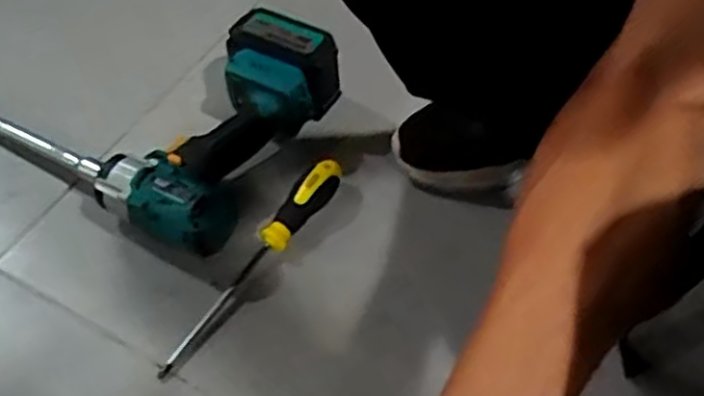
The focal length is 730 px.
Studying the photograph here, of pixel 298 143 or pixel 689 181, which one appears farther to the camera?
pixel 298 143

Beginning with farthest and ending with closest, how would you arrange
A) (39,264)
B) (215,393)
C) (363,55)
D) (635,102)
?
(363,55) → (39,264) → (215,393) → (635,102)

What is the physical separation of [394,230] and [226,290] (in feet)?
0.530

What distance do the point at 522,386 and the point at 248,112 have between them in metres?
0.436

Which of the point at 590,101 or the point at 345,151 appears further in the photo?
the point at 345,151

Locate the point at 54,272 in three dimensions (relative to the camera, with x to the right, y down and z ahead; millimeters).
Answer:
(-259, 64, 623)

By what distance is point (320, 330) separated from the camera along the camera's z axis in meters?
0.601

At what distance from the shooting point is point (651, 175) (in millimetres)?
337

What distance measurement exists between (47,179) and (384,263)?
0.327m

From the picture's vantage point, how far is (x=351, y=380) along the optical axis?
57.3 centimetres

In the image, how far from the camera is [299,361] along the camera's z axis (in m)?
0.583

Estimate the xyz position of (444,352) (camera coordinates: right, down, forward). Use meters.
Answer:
(0.074, 0.123, 0.584)

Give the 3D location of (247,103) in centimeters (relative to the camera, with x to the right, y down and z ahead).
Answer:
(-9.9, -8.9, 68.7)

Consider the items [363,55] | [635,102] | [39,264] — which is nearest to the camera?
[635,102]

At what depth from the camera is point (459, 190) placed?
0.682 meters

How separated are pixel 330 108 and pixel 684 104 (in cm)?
42.6

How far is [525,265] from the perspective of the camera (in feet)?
1.087

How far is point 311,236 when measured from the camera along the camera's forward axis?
65.8cm

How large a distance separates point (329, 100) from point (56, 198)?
0.905 feet

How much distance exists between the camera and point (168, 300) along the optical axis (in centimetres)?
60.8

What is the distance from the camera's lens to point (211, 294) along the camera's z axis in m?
0.614

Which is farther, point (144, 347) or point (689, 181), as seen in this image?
point (144, 347)
